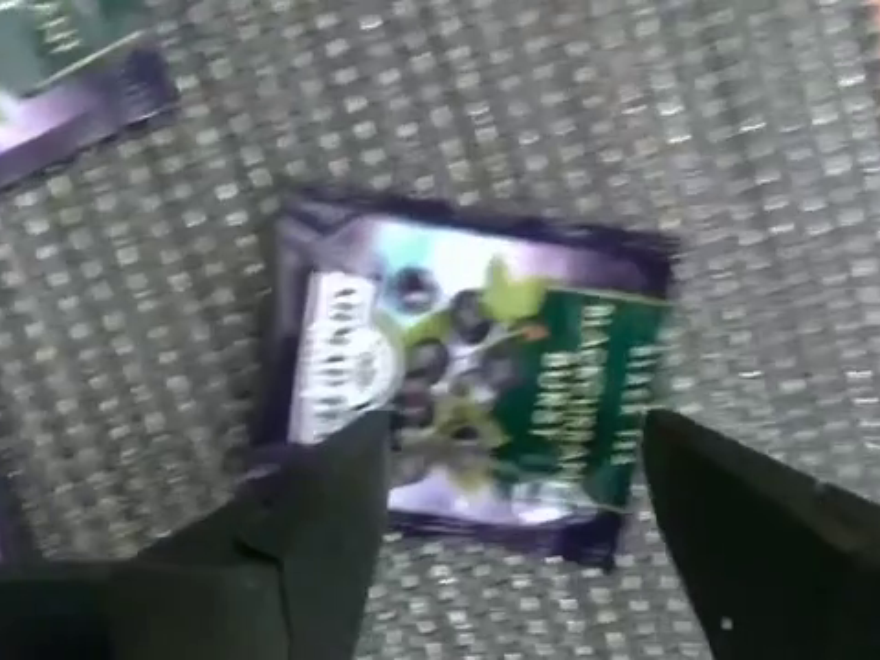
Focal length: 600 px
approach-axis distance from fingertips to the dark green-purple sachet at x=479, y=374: 0.5 inches
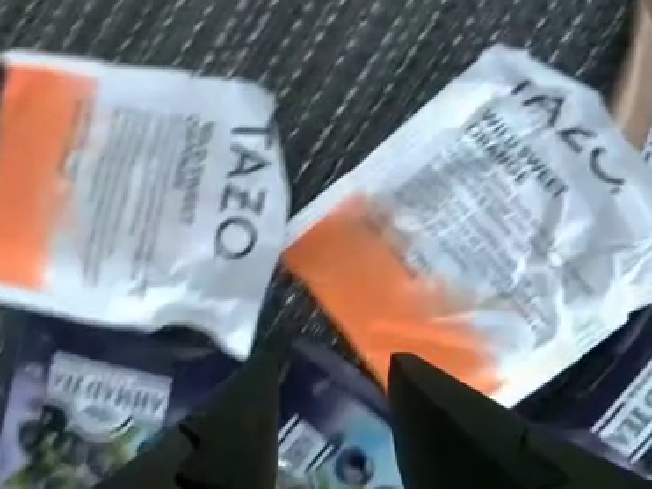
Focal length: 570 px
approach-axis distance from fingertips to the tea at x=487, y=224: 1.1 inches
